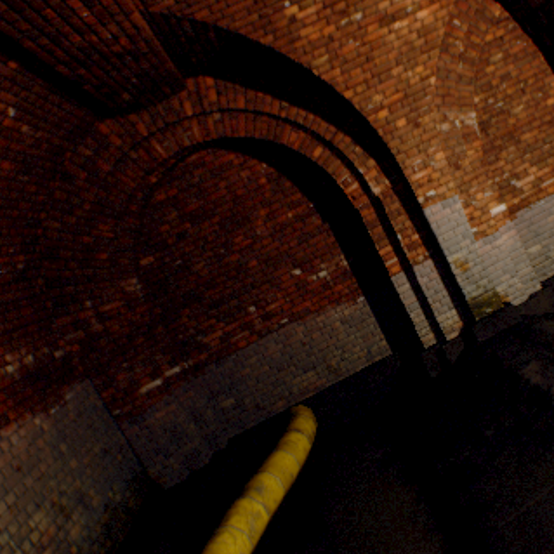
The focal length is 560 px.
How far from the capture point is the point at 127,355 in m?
7.32

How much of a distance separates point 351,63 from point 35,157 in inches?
132

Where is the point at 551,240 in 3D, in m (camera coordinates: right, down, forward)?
(3.89, -0.52, 7.33)

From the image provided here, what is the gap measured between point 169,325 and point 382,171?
351 cm

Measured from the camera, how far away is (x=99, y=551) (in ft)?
18.2

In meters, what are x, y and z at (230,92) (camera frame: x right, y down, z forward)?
(-0.49, -2.15, 6.86)

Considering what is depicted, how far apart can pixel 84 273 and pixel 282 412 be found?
3096 millimetres

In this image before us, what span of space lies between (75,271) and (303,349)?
9.79 ft

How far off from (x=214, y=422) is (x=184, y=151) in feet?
11.7

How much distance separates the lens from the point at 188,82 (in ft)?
22.5

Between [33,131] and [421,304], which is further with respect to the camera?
[421,304]

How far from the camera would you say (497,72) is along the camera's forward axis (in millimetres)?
7183

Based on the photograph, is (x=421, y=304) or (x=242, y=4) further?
(x=421, y=304)

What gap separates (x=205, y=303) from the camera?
781cm

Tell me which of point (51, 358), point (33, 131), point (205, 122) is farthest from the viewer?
point (205, 122)

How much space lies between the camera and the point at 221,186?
7692 mm

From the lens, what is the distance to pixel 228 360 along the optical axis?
25.8 feet

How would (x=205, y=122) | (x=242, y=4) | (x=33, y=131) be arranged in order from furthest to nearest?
(x=205, y=122) → (x=33, y=131) → (x=242, y=4)

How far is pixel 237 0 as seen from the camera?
5.11 metres

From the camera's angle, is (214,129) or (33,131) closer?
(33,131)

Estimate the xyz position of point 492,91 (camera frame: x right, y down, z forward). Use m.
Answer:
(2.91, -2.50, 7.20)

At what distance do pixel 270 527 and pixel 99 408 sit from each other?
8.41ft

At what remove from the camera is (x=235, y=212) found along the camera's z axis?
7.71m
